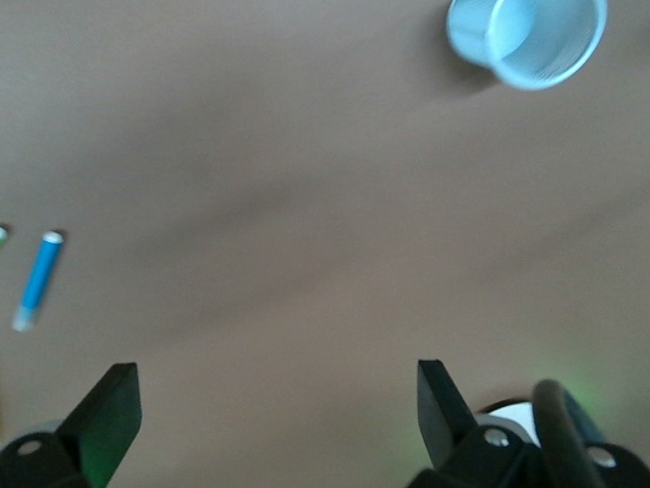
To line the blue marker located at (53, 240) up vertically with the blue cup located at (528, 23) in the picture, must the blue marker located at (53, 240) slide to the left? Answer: no
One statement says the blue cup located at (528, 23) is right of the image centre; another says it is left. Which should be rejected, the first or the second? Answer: the second
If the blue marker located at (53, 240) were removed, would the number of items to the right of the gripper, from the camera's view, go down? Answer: no
